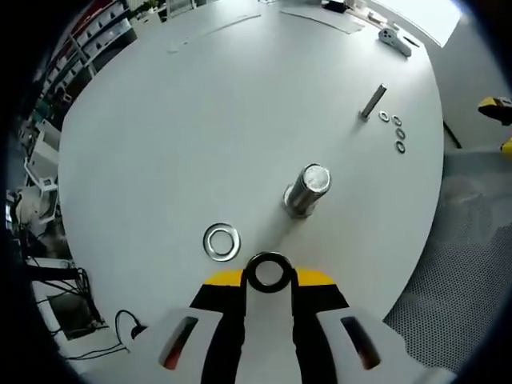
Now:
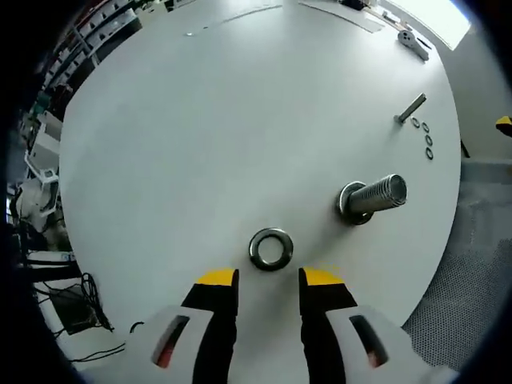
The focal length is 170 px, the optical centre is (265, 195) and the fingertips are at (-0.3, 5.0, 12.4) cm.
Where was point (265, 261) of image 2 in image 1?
[217, 252]
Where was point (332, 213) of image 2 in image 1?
[280, 207]
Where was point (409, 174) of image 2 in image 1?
[370, 169]
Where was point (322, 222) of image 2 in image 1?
[273, 216]
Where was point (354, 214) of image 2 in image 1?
[295, 207]
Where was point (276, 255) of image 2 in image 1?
[227, 248]
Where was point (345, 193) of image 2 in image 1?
[292, 188]
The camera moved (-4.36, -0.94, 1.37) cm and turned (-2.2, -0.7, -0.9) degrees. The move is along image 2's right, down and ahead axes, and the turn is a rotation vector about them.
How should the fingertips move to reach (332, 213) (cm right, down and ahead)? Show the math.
Match in image 1: (280, 207)
Lens distortion: too large to triangulate
Depth ≈ 14.3 cm
Right of the camera ≈ 6.0 cm
Down from the camera ≈ 1.6 cm
From the fingertips = (right, down, depth) - fingertips = (6.0, 1.6, 14.3) - (-0.3, 5.0, 12.4) = (6.3, -3.4, 1.9) cm
Would closing now pinch that exact spot? no
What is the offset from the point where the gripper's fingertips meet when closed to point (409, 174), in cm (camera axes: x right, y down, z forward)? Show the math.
Match in image 1: (370, 169)
Lens distortion: too large to triangulate
Depth ≈ 14.9 cm
Right of the camera ≈ 17.4 cm
Down from the camera ≈ -2.4 cm
From the fingertips = (right, down, depth) - fingertips = (17.4, -2.4, 14.9) - (-0.3, 5.0, 12.4) = (17.7, -7.4, 2.5) cm
Would closing now pinch that exact spot? no
